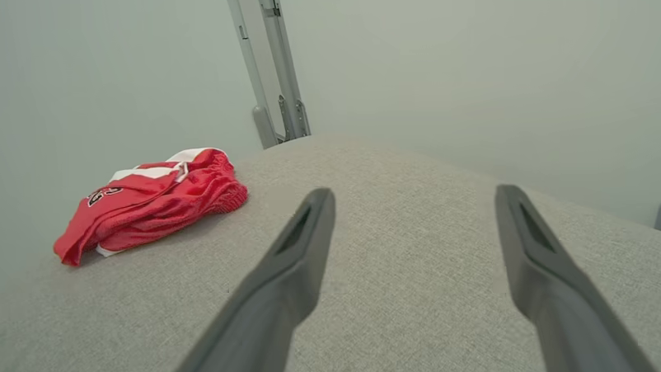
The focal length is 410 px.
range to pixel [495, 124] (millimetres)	729
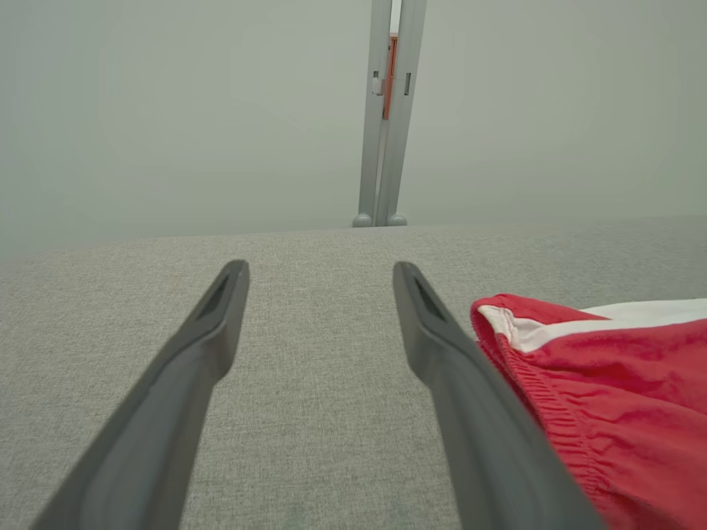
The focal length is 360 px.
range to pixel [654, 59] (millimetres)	662
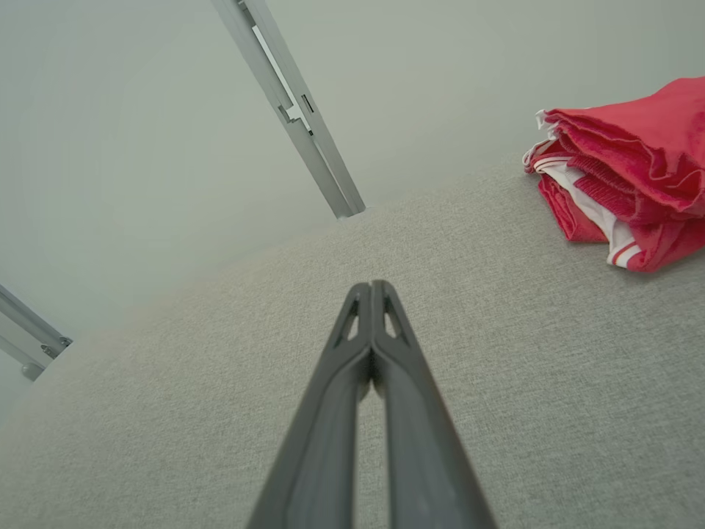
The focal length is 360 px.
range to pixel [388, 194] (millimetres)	788
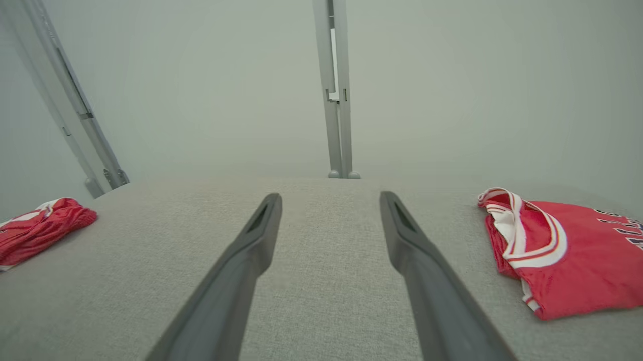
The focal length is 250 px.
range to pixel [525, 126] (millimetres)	620
